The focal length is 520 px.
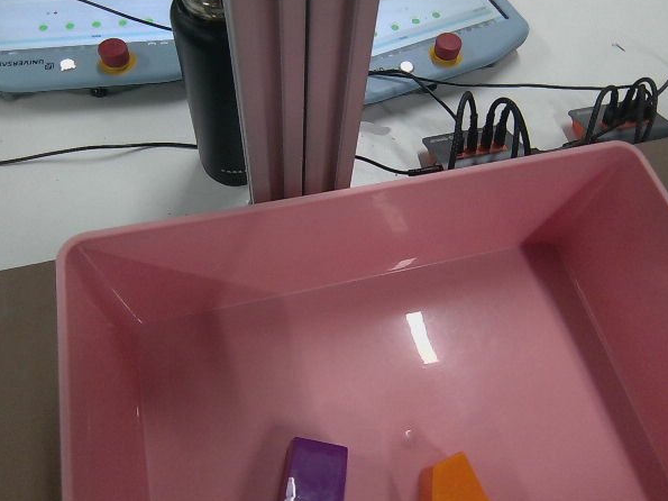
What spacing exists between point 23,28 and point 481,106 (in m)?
0.516

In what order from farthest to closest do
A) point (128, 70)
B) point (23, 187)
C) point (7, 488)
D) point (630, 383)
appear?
point (128, 70) → point (23, 187) → point (630, 383) → point (7, 488)

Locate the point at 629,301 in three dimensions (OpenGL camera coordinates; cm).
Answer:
(18.7, -3.2, -32.8)

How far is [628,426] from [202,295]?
282 mm

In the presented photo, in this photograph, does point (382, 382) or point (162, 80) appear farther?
point (162, 80)

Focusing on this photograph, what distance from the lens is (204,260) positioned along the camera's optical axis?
29.7 cm

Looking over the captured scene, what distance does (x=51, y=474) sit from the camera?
0.968 feet

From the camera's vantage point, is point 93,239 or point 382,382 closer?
point 93,239

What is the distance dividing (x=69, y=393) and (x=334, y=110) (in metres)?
0.179

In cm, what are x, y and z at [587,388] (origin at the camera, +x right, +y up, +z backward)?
(16.6, -9.0, -33.8)

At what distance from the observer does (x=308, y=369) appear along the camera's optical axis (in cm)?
33.2

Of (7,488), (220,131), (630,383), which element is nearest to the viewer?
(7,488)

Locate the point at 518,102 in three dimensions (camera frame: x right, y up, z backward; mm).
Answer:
(214, 172, -608)

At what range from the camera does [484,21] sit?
2.033ft

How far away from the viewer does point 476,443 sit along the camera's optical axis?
0.317 meters

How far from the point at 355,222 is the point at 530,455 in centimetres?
17.7

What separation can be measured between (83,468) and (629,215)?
0.322 meters

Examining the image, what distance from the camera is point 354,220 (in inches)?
11.86

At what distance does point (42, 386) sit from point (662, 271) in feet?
1.230

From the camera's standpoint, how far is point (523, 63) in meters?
0.640

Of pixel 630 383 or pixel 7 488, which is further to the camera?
pixel 630 383

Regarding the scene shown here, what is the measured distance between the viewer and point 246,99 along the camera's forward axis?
0.242 metres

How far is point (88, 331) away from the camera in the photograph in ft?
0.837
